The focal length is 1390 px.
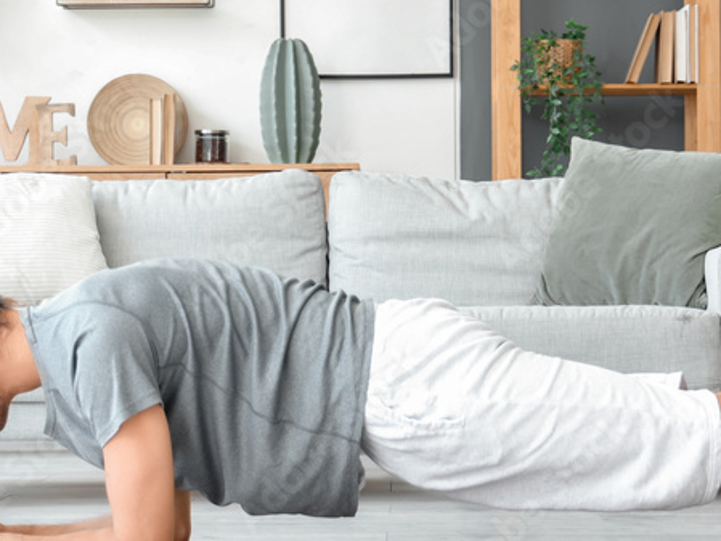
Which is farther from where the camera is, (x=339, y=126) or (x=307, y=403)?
(x=339, y=126)

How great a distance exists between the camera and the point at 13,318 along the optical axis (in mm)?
1968

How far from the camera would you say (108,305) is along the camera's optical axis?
191 cm

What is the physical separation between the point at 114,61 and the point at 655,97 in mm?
1901

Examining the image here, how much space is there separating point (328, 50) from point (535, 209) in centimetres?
152

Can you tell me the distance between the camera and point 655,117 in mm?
4731

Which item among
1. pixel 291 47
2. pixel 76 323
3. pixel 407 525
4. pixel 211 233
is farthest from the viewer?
pixel 291 47

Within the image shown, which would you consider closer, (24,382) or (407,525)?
(24,382)

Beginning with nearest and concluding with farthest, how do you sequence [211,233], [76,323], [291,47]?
[76,323] → [211,233] → [291,47]

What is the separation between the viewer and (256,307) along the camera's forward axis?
6.55 ft

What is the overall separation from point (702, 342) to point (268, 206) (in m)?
1.19

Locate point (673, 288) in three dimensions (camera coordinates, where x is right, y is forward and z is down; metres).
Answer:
(0.76, 3.34, 0.04)

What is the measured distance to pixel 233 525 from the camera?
279 cm

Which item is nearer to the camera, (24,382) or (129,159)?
(24,382)

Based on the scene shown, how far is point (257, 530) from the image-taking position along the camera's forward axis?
8.91 feet

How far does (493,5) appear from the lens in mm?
4479

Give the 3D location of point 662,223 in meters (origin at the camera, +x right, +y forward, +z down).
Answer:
(0.75, 3.42, -0.12)

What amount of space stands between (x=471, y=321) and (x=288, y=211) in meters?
1.64

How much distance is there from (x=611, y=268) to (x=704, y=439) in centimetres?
152

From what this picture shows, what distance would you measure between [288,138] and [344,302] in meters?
2.59

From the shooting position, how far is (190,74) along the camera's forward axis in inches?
194

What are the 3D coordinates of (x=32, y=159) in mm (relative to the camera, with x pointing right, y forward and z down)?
(-1089, 4650, -370)

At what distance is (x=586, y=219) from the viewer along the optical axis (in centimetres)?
349
